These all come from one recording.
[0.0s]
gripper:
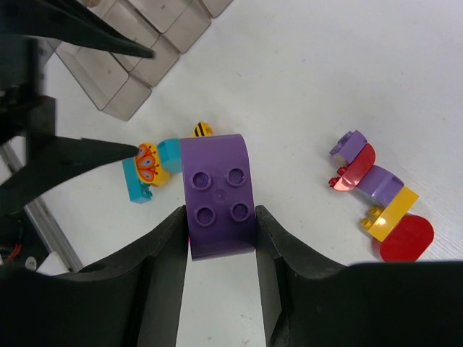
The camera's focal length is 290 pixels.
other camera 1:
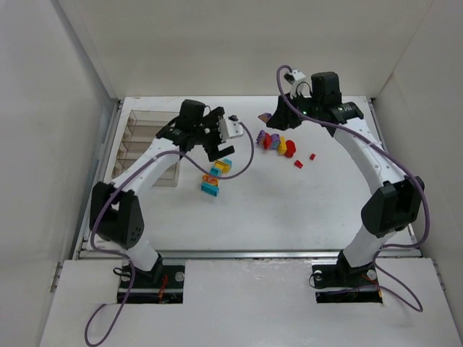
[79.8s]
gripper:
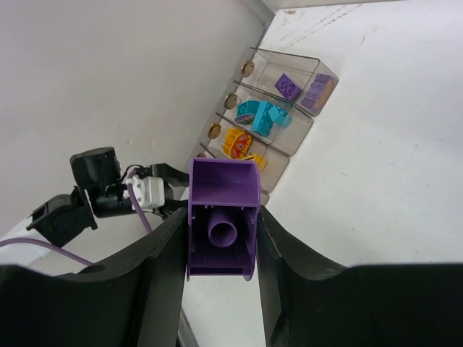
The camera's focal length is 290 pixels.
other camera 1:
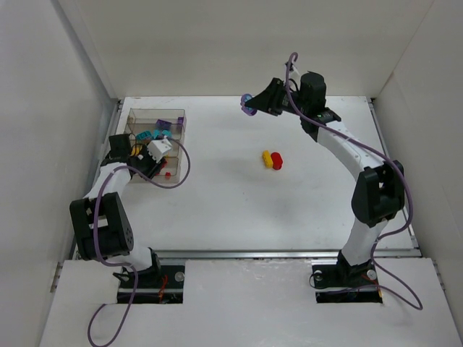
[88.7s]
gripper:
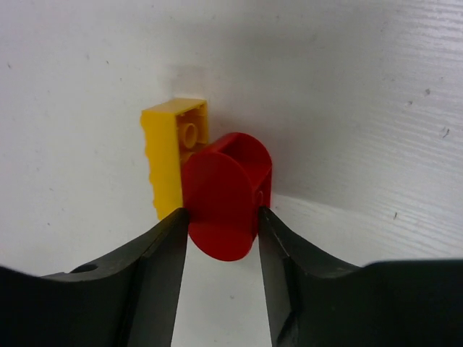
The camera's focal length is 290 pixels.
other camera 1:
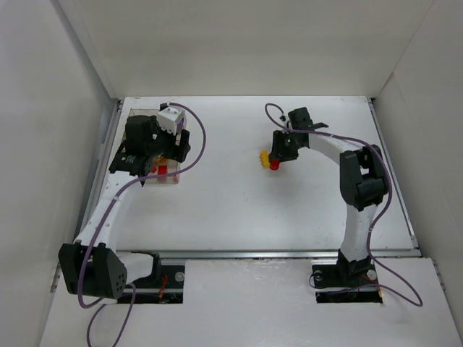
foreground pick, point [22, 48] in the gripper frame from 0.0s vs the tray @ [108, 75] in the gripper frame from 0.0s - point [22, 48] in the gripper frame from 0.0s
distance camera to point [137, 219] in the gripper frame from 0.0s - 18.6 in
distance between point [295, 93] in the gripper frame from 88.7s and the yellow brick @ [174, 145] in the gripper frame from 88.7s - 2.5 in
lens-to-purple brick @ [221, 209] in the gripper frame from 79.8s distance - 5.3 in
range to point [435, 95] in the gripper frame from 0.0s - 13.5 in
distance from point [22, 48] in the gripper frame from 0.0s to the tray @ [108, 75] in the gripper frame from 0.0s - 14.2 in
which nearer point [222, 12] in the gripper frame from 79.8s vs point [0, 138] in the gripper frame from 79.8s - point [0, 138] in the gripper frame from 79.8s
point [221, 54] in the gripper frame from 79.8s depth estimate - 29.8 in
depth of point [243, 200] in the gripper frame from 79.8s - 5.2 in
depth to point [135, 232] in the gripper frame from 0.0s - 18.6 in
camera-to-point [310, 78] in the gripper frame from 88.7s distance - 5.1 in
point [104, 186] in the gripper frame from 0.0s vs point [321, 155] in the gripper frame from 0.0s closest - point [321, 155] in the gripper frame from 0.0s
